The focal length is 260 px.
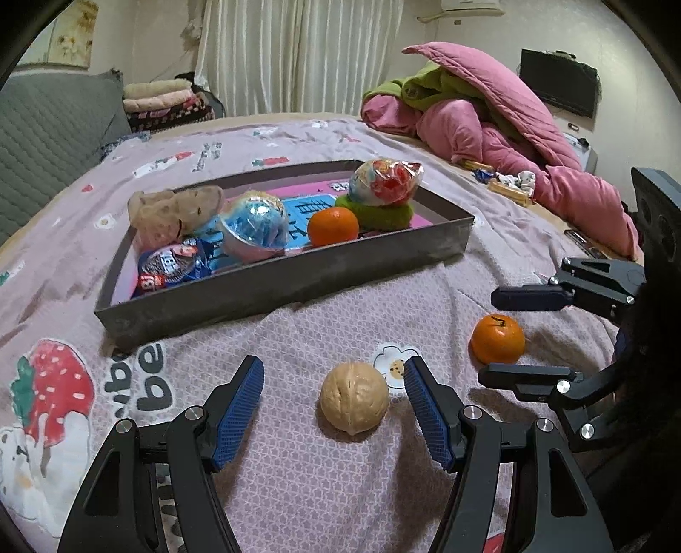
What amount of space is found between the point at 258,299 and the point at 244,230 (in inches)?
1.71

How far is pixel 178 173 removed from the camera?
39.7cm

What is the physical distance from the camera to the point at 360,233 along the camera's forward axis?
0.23 metres

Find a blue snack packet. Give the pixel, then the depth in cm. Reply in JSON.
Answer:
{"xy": [172, 267], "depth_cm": 14.8}

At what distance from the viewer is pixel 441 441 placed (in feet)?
0.23

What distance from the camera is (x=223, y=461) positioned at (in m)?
0.06

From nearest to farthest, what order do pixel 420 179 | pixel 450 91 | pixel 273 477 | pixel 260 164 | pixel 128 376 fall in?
1. pixel 273 477
2. pixel 128 376
3. pixel 420 179
4. pixel 260 164
5. pixel 450 91

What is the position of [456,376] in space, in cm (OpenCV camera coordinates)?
(7.1, 5.0, 13.9)

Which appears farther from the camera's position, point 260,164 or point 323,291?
point 260,164

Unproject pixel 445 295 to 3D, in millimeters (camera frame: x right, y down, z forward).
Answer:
(82, 3, 185)

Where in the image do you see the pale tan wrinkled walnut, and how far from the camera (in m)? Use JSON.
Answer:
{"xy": [354, 402], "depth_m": 0.106}

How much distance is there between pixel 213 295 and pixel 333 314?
0.07 m

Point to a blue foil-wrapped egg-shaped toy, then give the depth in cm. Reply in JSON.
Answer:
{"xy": [255, 232], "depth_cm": 15.3}

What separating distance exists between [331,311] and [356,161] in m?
0.28

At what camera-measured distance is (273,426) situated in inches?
4.39

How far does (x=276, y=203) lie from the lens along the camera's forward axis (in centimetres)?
17.0

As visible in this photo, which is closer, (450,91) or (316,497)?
(316,497)

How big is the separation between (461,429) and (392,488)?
0.05 meters

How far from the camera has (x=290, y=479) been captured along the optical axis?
3.62 inches

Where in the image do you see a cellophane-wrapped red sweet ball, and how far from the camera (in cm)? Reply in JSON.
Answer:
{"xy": [385, 182], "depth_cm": 20.9}

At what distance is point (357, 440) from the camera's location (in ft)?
0.35
